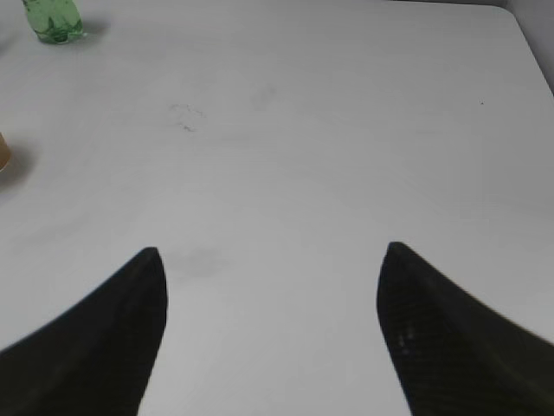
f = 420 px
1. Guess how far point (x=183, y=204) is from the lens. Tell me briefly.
The z-distance from the camera to point (x=183, y=204) is 0.40m.
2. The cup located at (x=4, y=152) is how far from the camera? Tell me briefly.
The distance from the camera to the cup located at (x=4, y=152) is 0.41m.
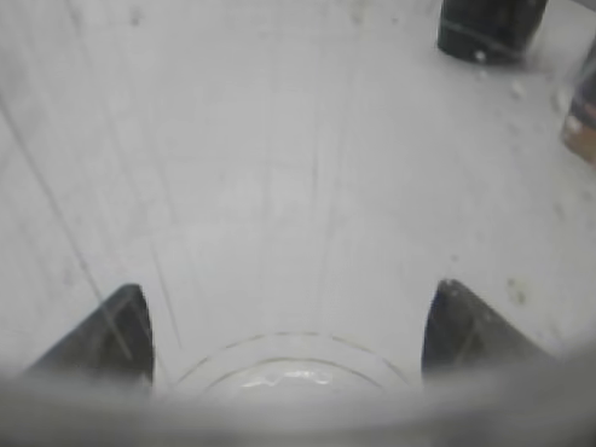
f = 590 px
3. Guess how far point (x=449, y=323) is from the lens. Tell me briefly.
The z-distance from the camera to point (x=449, y=323) is 0.11m.
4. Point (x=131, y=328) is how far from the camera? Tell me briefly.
The distance from the camera to point (x=131, y=328) is 0.10m.
